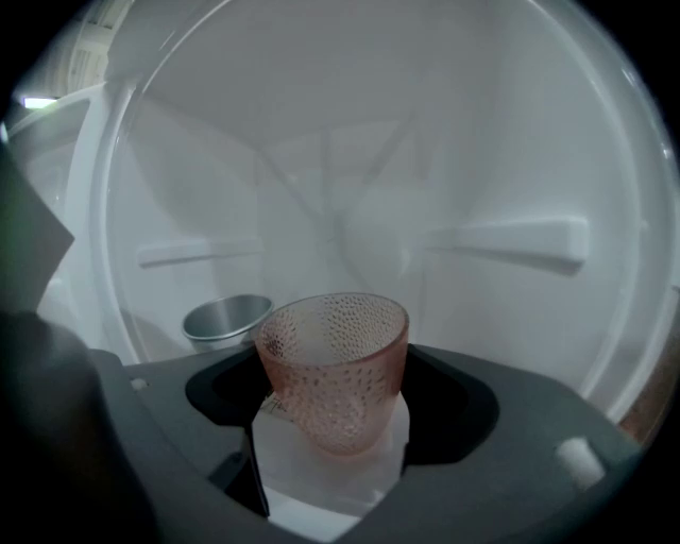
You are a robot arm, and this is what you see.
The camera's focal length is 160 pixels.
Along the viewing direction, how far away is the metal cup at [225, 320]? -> approx. 0.125 m
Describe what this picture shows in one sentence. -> A fisheye view shows a textured, translucent pink cup between the dark jaws of a gripper, with a silver metal cup behind it inside a glossy white enclosure.
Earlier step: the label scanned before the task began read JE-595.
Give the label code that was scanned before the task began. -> JE-595
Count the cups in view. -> Two
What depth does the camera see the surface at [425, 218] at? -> approx. 0.146 m
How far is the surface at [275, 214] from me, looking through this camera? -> approx. 0.189 m
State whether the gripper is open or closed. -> Open, around an object
